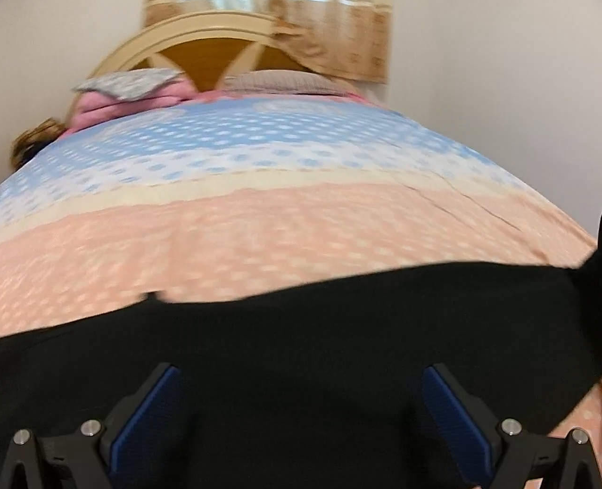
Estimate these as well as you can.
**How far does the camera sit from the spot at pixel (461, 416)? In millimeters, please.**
74 millimeters or so.

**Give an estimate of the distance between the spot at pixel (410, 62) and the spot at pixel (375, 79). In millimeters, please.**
It's about 337 millimeters.

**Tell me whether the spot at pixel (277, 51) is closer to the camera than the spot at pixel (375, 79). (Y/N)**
Y.

